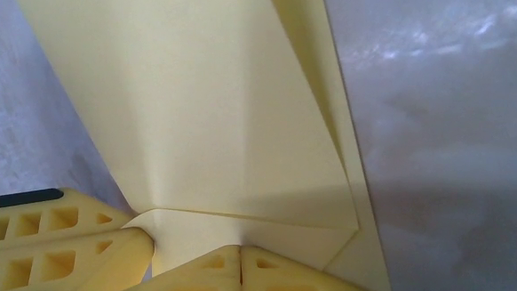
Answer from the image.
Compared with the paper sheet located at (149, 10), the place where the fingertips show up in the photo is lower.
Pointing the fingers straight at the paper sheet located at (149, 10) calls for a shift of 2.1 centimetres to the left and 6.2 centimetres up.
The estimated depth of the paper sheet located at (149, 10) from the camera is 8.2 centimetres.
